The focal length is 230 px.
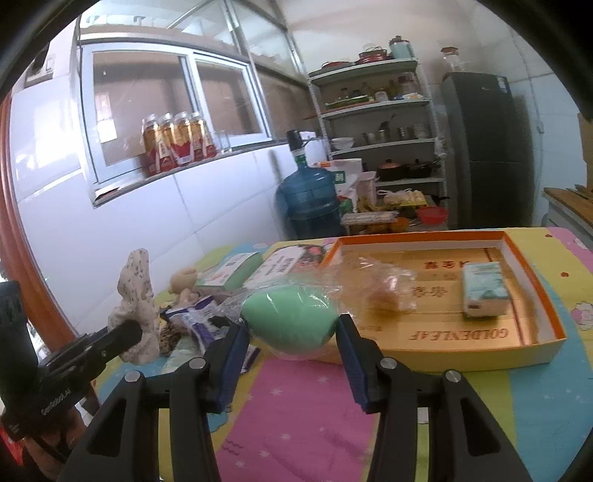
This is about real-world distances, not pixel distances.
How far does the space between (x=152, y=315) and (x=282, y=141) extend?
125.3 cm

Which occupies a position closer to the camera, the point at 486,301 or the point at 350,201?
the point at 486,301

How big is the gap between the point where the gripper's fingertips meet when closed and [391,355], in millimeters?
97

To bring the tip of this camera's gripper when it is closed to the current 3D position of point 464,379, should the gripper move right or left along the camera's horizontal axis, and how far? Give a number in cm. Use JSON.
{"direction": "right", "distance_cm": 6.4}

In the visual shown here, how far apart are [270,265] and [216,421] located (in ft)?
0.678

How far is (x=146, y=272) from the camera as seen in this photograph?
151mm

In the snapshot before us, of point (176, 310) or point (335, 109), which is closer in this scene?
point (176, 310)

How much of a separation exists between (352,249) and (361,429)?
0.964 ft

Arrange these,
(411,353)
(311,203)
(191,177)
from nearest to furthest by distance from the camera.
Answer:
(411,353)
(191,177)
(311,203)

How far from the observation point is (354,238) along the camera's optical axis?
0.377 metres

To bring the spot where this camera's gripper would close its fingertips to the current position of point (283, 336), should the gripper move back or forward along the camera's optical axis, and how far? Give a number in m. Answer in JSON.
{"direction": "back", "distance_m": 0.020}

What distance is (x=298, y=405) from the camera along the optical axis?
6.90 inches

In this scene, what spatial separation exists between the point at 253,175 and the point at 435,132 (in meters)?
1.679

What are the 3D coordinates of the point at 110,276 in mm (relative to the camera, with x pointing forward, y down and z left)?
(389, 38, 413)

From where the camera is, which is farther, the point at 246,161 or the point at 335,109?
the point at 335,109

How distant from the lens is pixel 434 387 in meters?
0.063

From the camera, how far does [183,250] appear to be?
0.591 meters

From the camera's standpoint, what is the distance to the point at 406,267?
0.998 ft

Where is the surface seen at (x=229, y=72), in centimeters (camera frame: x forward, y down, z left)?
(89.0, -101.1, 35.0)

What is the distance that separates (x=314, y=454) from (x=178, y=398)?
5.49 inches

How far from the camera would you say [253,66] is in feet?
3.255

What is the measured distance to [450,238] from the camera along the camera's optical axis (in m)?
0.296

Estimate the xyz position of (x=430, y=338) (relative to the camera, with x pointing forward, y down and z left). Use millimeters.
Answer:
(188, 79, -137)

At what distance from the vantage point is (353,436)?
133mm

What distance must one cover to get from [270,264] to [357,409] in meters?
0.213

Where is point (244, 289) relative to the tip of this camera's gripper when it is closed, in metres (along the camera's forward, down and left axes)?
(0.143, 0.001, 0.061)

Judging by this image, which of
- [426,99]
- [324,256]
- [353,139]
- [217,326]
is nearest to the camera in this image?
[217,326]
